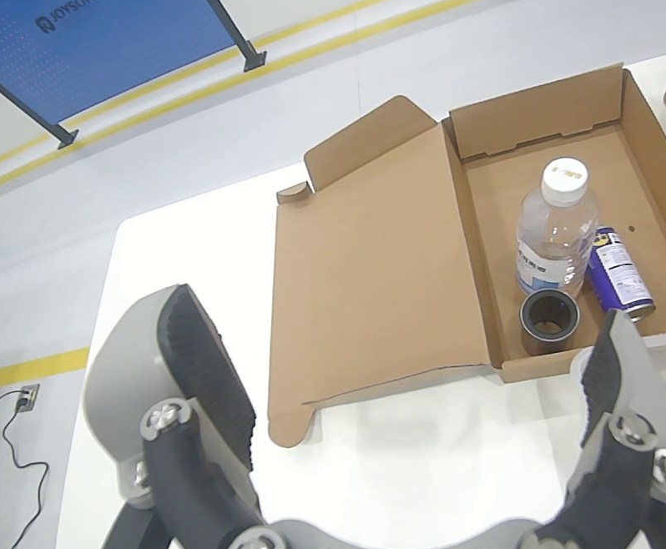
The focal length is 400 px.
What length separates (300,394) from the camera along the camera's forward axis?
0.457 meters

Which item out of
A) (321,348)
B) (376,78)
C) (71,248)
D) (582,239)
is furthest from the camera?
(71,248)

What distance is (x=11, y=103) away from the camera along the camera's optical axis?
2.901 metres

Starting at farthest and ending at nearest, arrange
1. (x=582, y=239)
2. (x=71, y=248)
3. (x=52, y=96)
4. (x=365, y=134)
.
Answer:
(x=52, y=96) > (x=71, y=248) > (x=365, y=134) > (x=582, y=239)

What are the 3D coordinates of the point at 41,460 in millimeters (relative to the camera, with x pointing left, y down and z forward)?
(1168, 741, 1709)

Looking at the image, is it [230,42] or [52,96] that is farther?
[52,96]

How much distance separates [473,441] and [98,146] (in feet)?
10.152

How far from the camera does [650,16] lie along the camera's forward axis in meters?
1.470

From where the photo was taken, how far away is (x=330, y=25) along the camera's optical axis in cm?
234.9

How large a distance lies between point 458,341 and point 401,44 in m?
2.089

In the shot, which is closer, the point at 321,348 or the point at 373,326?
the point at 373,326

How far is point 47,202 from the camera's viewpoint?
2.745 metres

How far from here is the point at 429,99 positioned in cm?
177.0

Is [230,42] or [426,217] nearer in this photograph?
[426,217]

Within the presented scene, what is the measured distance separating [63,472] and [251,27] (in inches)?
92.81

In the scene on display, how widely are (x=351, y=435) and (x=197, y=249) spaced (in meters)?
0.389

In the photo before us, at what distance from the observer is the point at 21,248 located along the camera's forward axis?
260.0 cm

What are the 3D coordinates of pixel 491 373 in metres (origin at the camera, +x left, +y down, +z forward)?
(-0.155, 0.098, 0.372)

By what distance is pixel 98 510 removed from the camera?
52.6 cm

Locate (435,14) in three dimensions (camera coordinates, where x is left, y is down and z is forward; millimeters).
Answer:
(-520, -1352, 2026)

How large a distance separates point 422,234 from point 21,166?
3.656 metres

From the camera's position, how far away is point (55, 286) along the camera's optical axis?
7.415 ft

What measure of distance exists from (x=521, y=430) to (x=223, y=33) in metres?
2.695
